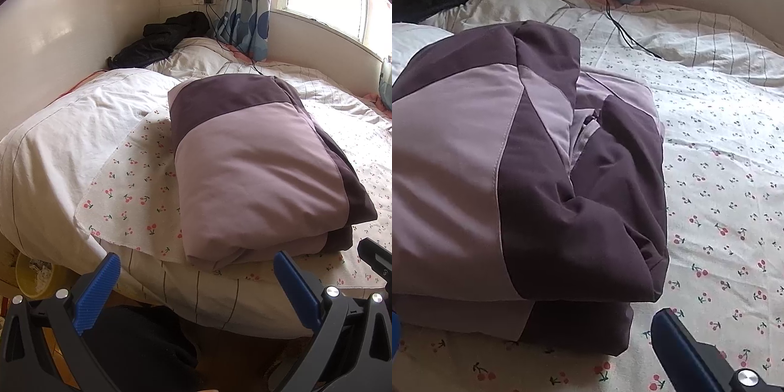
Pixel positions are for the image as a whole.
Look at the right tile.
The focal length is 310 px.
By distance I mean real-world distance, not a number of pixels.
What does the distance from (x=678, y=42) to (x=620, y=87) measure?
0.564m

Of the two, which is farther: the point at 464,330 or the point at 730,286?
the point at 730,286

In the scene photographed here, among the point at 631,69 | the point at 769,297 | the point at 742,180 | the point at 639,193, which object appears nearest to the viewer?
the point at 639,193

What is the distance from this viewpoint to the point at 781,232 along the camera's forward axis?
333mm

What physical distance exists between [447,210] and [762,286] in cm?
29.4

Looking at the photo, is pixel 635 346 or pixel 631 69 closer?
pixel 635 346

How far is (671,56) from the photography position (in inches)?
29.58

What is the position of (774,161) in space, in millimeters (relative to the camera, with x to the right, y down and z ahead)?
(320, -64, 457)

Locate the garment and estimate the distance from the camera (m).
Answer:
[475, 178], 0.152 m

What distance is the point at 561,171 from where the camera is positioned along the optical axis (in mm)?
177

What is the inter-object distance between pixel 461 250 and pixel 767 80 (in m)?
0.916

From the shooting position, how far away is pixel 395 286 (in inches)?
5.50

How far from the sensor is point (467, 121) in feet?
0.570

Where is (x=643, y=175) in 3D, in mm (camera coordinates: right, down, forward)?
(41, -15, 227)

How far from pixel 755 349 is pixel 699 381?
0.205 metres

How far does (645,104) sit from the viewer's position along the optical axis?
339 mm

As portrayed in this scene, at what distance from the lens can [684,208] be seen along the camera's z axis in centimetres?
33.3

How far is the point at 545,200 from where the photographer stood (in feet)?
0.488
